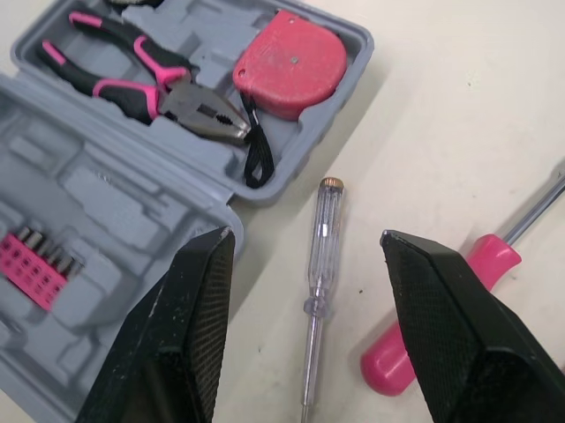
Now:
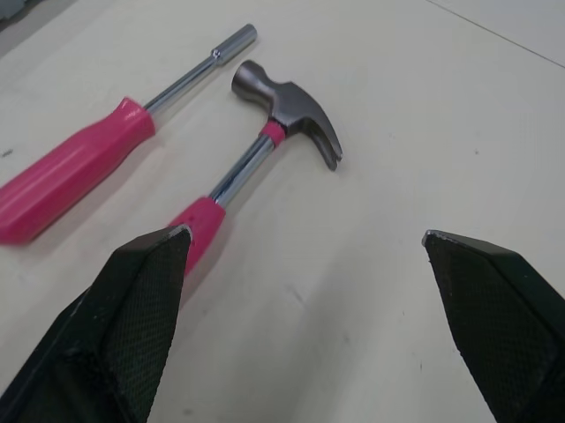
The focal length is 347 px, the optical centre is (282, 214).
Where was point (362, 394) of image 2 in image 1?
out of view
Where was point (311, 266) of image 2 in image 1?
out of view
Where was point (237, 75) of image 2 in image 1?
out of view
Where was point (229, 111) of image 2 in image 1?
out of view
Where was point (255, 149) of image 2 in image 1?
out of view
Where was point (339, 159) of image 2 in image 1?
out of view
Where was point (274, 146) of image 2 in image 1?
out of view
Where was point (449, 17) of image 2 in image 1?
out of view
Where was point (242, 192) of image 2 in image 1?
out of view
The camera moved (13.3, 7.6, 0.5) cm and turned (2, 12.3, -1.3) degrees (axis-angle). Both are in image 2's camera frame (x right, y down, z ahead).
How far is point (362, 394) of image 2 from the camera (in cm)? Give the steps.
Same point in image 1: out of view, so can't triangulate
Depth by eye ≈ 14.2 cm
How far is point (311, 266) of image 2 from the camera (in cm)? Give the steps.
Same point in image 1: out of view, so can't triangulate
Depth by eye ≈ 16.2 cm
